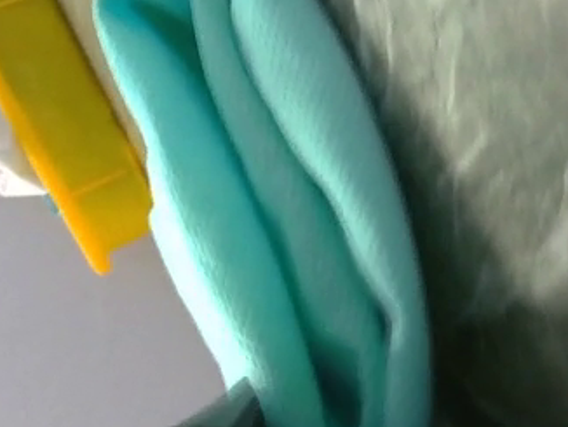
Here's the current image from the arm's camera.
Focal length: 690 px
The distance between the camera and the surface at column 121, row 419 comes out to 29.9 in.
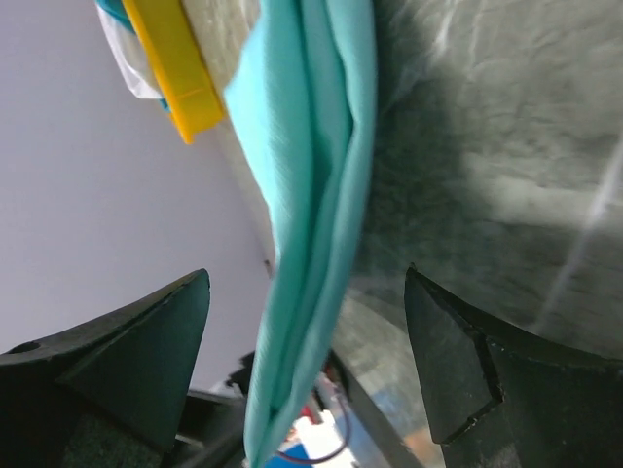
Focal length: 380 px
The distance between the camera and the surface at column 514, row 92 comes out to 3.9 in.
